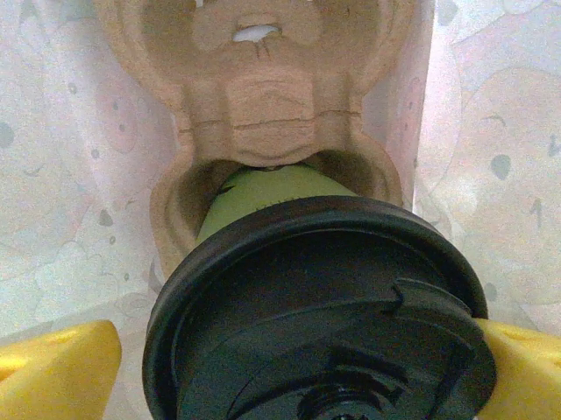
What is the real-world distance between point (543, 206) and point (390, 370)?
0.176m

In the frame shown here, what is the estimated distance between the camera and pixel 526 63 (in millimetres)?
162

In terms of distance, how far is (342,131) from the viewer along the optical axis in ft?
0.447

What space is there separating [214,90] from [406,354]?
10.9cm

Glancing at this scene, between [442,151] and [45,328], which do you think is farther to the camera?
[45,328]

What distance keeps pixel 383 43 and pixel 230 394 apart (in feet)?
0.392

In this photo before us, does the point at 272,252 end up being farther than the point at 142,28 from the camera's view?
No

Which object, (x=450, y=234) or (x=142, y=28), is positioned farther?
(x=450, y=234)

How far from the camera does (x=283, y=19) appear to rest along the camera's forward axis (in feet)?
0.475

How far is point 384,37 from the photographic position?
4.72 inches

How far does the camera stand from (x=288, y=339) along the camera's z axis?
0.072 m

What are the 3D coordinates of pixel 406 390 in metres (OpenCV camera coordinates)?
(0.029, 0.042, 0.079)

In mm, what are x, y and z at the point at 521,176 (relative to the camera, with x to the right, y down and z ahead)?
(131, -18, 187)

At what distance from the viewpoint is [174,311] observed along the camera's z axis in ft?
0.270

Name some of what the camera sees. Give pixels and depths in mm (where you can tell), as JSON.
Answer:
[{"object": "gift bag", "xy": [61, 175], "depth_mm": 178}, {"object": "moulded pulp carrier", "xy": [264, 96]}, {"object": "takeout coffee", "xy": [264, 188]}]

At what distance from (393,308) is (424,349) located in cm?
1.5

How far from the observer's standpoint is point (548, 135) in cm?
17.7

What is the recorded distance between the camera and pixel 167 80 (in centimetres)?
12.8
